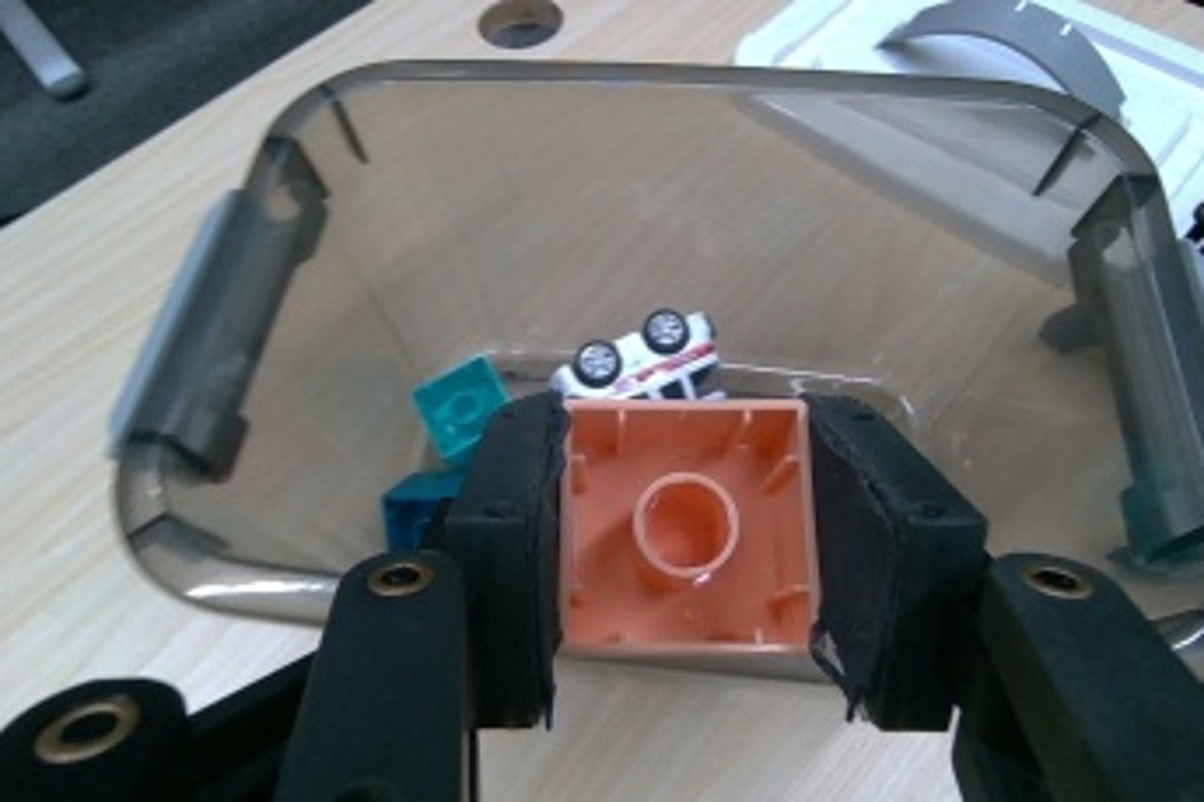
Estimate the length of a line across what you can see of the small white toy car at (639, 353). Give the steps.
Actual size ≈ 5.0 cm
Edges: (579, 353), (715, 353)
Size in pixels = 715 - 579 = 136 px
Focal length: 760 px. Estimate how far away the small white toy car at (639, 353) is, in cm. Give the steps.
Depth = focal length × actual size / size in pixels = 760 × 5.0 / 136 = 27.9 cm
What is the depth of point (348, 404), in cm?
25.2
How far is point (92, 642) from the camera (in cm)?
27.8
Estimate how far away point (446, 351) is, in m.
0.317
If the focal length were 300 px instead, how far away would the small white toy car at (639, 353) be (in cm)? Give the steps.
Depth = focal length × actual size / size in pixels = 300 × 5.0 / 136 = 11.0 cm
